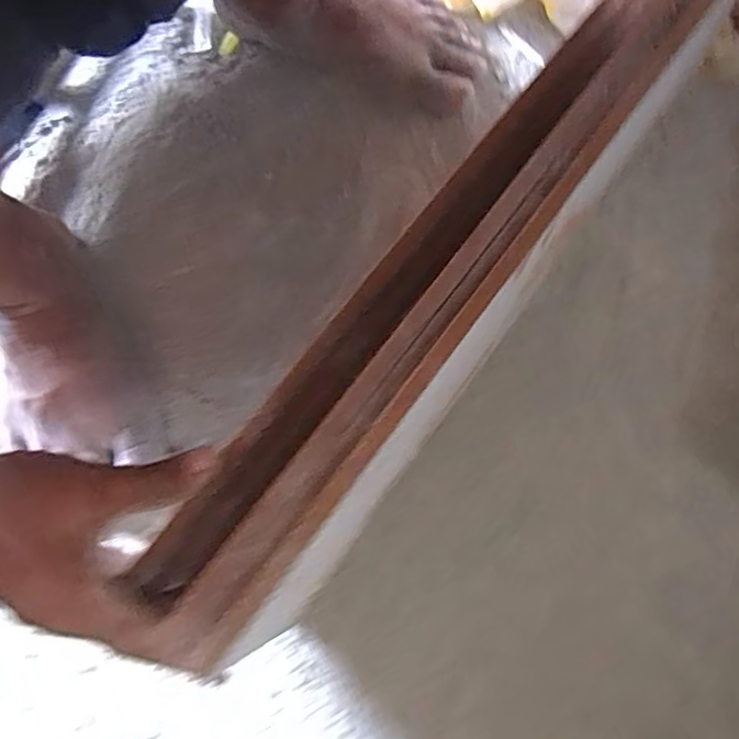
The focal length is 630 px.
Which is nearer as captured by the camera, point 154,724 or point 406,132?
point 154,724

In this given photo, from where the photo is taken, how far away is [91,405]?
1.419 feet

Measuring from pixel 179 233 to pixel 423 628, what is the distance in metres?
0.32

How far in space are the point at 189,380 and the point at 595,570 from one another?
29.3 cm

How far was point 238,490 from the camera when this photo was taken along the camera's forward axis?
327 millimetres

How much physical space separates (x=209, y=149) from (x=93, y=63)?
0.14 meters

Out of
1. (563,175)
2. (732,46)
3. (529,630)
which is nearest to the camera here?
(563,175)

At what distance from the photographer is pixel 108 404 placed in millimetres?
437

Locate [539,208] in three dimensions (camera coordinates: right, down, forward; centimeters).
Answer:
(8.4, -8.1, 29.5)

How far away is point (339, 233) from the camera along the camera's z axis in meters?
0.47

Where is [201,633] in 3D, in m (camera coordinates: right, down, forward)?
(-0.065, 0.103, 0.285)

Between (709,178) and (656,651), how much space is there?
0.32 metres

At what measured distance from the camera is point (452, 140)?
0.47m

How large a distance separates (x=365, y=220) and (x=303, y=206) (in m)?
0.05

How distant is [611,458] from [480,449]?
0.09 meters

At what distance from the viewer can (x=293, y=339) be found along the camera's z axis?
0.46 m

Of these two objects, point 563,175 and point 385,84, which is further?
point 385,84

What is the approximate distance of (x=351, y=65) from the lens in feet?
1.59

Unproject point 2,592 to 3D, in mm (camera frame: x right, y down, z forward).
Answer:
(-148, 88, 300)

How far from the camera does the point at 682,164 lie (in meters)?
0.43

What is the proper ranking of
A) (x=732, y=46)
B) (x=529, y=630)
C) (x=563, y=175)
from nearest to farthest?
(x=563, y=175)
(x=529, y=630)
(x=732, y=46)

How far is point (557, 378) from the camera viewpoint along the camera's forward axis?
415 millimetres

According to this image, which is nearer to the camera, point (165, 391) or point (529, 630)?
point (529, 630)
